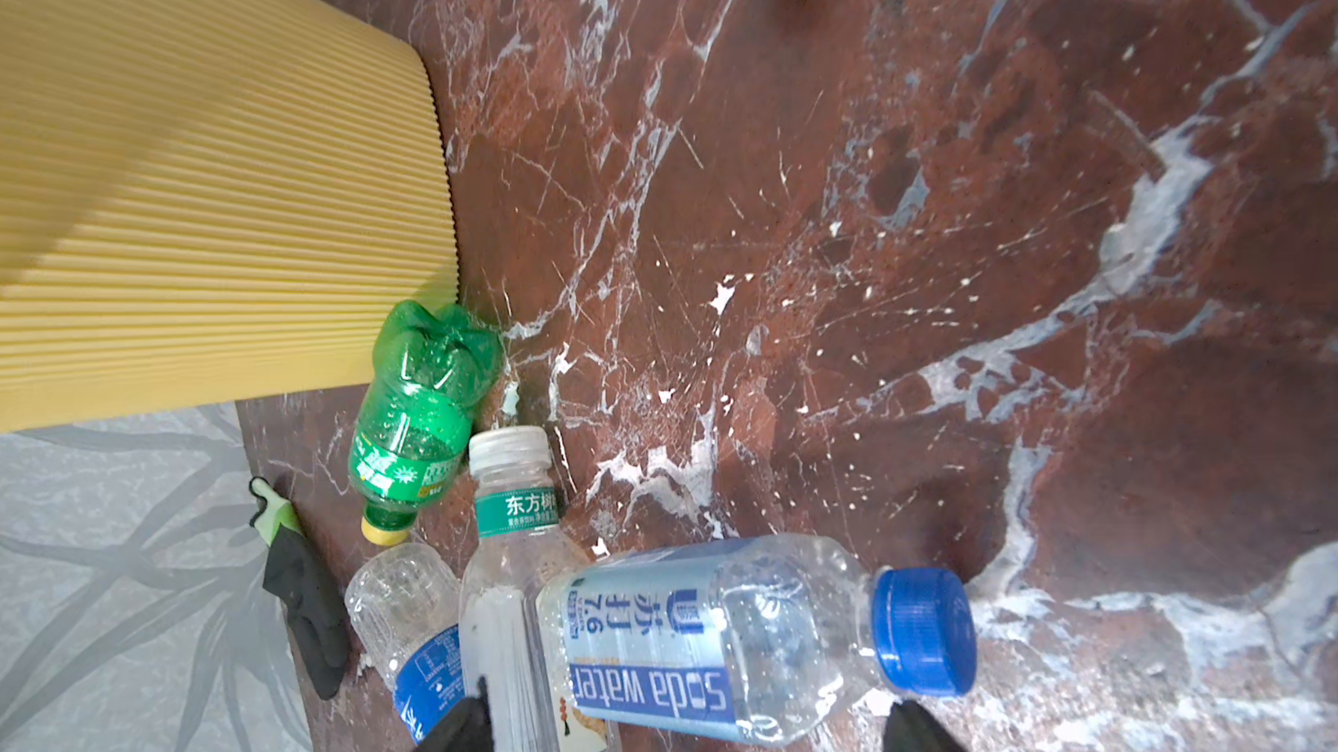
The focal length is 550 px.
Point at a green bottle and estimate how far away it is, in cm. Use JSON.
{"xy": [435, 352], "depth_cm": 29.3}
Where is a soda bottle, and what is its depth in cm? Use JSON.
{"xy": [729, 641], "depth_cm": 17.2}
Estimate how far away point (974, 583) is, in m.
0.176
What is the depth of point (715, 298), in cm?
22.8
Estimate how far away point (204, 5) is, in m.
0.250
